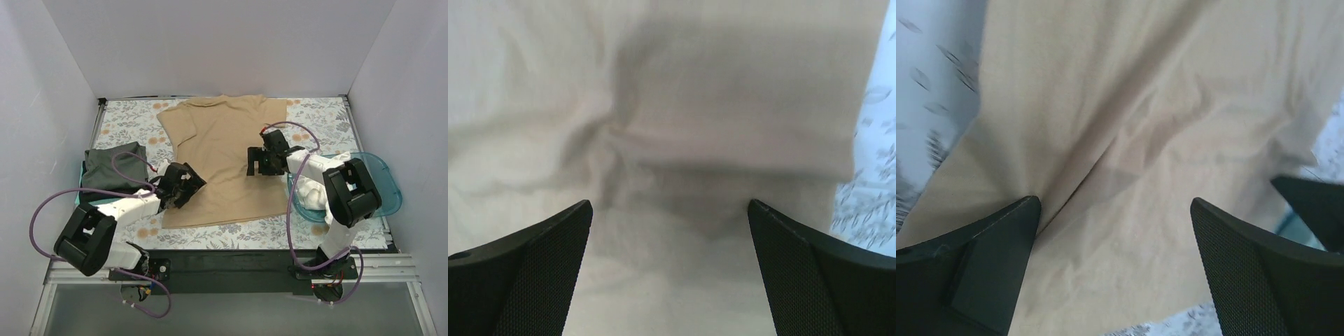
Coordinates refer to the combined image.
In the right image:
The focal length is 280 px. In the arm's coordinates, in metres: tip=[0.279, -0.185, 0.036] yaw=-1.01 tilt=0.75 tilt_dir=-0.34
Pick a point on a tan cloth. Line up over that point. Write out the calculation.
Tan cloth: pixel (1127, 140)
Going straight down, the gripper lands at: (1088, 186)
Gap right in the picture ≈ 0.028 m
Gap up in the picture ≈ 0.024 m
Picture right, in the arm's axes = (cos(yaw), sin(yaw)) = (cos(-1.01), sin(-1.01)) = (0.532, -0.847)
Picture up, in the arm's axes = (-sin(yaw), cos(yaw)) = (0.847, 0.532)
Move = gap right · picture right + gap up · picture up = 0.028 · (0.532, -0.847) + 0.024 · (0.847, 0.532) = (0.035, -0.011) m
Goal = tip + move = (0.279, -0.185) + (0.035, -0.011) = (0.314, -0.196) m
Length of the move = √(0.035² + (-0.011)²) = 0.037 m
Already lined up (within 0.02 m)? 0.037 ≥ 0.02, so no
